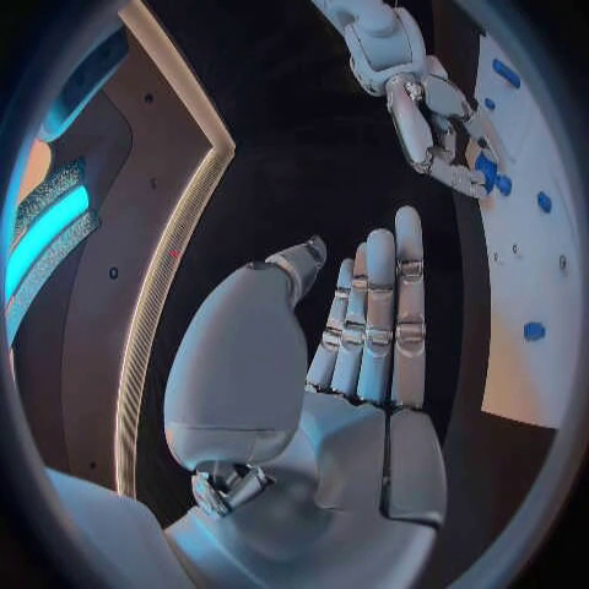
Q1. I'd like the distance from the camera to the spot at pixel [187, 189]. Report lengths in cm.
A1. 102.2

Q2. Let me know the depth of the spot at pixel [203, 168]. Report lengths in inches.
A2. 43.6

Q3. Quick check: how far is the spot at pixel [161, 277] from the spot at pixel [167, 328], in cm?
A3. 27.8

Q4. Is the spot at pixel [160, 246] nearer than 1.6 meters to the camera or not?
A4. Yes.

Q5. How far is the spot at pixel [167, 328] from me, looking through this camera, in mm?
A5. 803

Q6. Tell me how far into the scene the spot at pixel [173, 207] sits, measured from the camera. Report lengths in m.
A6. 0.950

